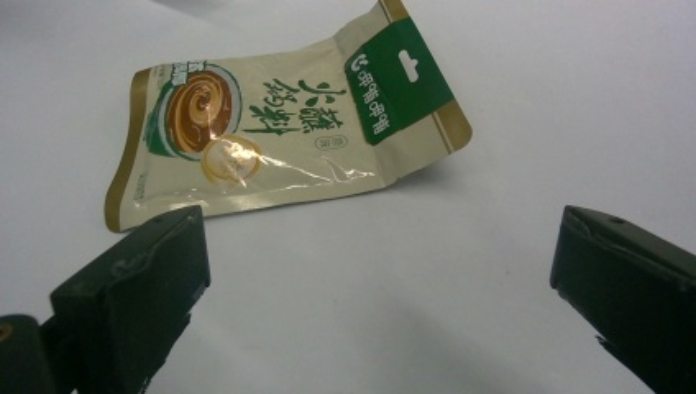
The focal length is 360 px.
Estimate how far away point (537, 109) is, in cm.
21.0
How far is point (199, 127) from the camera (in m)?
0.187
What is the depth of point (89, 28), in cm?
28.3
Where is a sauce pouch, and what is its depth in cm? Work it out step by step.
Position in the image: (279, 130)
Endpoints: (118, 170), (442, 76)
Span in the image = √((442 − 118)² + (170 − 76)²) = 337 px
True span ≈ 17.6 cm
Depth = focal length × true span ÷ span in the image = 360 × 17.6 ÷ 337 = 18.8 cm
